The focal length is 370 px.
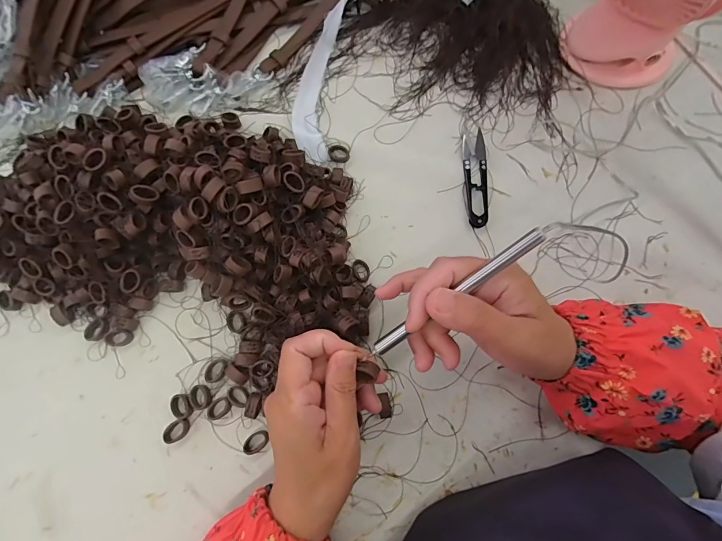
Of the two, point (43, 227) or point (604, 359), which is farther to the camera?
point (43, 227)

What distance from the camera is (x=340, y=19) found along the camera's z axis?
0.39m

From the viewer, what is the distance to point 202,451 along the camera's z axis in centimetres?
31.2

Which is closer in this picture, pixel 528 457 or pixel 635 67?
pixel 528 457

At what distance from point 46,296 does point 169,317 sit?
0.351 ft

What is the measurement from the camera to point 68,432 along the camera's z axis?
318mm

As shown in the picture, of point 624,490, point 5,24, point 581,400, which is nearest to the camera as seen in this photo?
point 624,490

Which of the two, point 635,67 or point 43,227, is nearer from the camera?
point 43,227

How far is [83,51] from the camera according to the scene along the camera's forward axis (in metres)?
0.38

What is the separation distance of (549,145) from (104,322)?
1.506 feet

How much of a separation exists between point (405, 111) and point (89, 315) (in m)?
0.36

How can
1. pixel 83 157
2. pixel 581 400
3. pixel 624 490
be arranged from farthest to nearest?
pixel 83 157
pixel 581 400
pixel 624 490

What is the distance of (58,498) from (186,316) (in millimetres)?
175

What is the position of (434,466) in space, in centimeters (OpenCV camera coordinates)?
(6.1, 16.4, 30.8)

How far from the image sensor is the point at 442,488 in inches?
11.93

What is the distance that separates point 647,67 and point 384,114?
266 mm

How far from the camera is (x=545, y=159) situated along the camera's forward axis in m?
0.37

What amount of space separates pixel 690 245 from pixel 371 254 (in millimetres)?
295

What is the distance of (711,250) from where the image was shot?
34.0cm

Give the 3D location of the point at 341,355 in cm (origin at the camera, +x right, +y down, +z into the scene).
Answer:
(-1.3, 5.6, 24.5)

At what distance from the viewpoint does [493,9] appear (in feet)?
1.20

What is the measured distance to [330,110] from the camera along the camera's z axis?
1.272 ft

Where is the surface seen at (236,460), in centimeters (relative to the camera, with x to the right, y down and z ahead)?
(-10.4, 15.9, 31.0)
